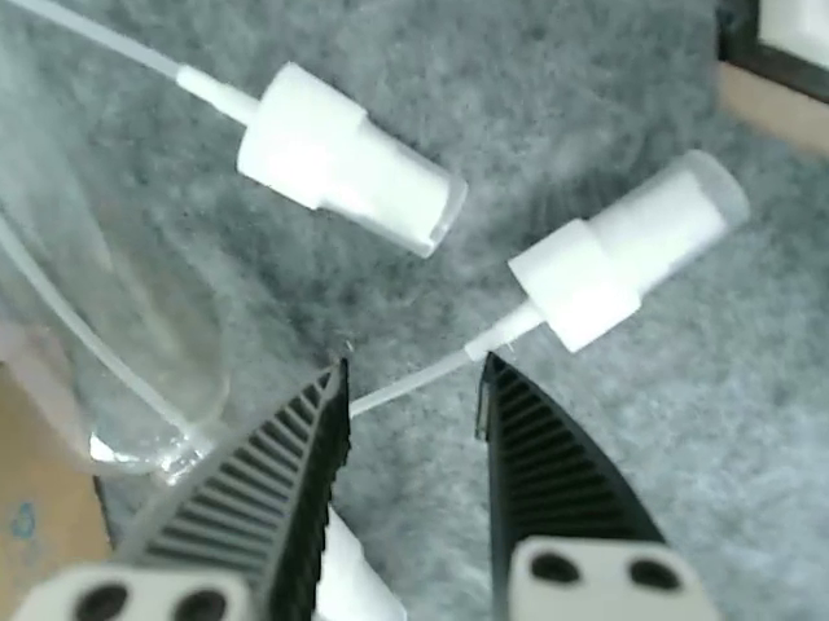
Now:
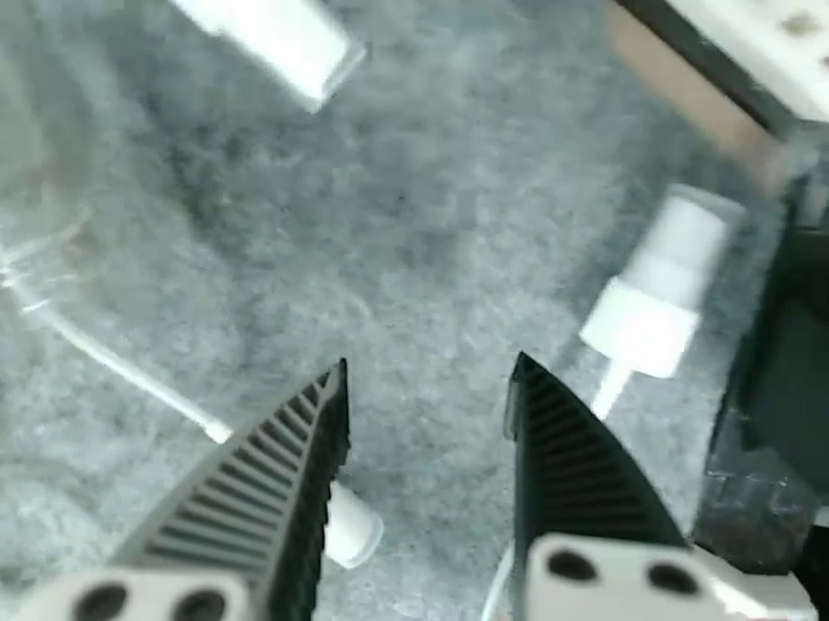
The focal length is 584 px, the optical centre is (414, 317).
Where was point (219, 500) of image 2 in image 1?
on the gripper
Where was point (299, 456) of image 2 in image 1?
on the gripper
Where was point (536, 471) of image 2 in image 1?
on the gripper
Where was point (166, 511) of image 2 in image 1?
on the gripper
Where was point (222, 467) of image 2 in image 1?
on the gripper
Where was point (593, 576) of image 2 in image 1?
on the gripper
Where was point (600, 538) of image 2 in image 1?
on the gripper
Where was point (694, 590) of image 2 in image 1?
on the gripper
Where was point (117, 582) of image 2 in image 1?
on the gripper
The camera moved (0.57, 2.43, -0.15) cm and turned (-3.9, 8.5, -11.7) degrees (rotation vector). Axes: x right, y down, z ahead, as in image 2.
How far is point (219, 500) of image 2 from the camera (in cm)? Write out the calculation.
Match in image 1: it moves with the camera, so can't triangulate
Estimated depth ≈ 9.1 cm
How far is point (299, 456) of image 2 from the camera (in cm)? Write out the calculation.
Match in image 1: it moves with the camera, so can't triangulate
Estimated depth ≈ 10.2 cm
